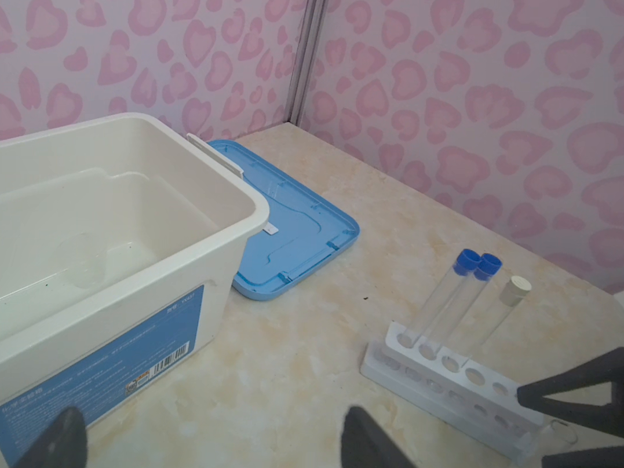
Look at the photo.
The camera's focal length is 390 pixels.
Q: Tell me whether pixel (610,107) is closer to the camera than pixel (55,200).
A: no
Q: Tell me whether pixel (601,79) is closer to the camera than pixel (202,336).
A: no
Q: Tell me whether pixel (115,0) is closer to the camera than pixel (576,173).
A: yes
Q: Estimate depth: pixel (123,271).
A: 0.458 m
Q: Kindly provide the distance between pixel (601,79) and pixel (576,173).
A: 0.131 m
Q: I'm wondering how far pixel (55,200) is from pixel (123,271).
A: 0.121 m
